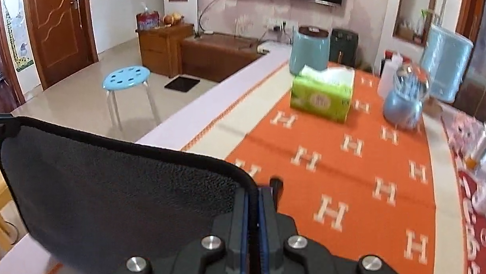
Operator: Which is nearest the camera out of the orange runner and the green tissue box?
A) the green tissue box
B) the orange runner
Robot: B
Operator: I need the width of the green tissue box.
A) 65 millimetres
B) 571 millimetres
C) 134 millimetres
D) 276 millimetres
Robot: C
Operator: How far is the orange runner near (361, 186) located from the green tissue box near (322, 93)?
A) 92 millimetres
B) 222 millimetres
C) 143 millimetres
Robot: B
